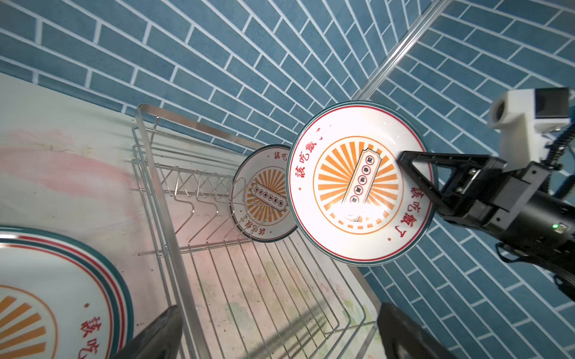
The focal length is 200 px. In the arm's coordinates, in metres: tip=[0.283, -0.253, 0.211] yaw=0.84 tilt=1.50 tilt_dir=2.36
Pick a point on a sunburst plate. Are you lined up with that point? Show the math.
Sunburst plate: pixel (358, 130)
Spot straight below the gripper: below the image
Offset right in the image ≈ 0.054 m
Offset up in the image ≈ 0.183 m
Image right, in the arm's axes = (cos(yaw), sin(yaw)) = (cos(0.84), sin(0.84)) = (0.667, 0.745)
Image up, in the arm's axes = (-sin(yaw), cos(yaw)) = (-0.745, 0.667)
Move = offset right × image right + offset up × image up = 0.054 × (0.667, 0.745) + 0.183 × (-0.745, 0.667) = (-0.100, 0.162) m
New position = tip + move = (0.283, -0.253) + (-0.100, 0.162) = (0.183, -0.091) m
Distance to move = √((-0.100)² + 0.162²) = 0.190 m
Lined up (within 0.02 m)? 0.190 ≥ 0.02, so no
